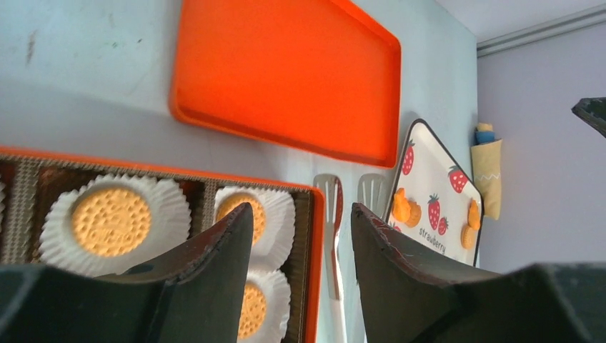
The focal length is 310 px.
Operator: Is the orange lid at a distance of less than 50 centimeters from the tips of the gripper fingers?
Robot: yes
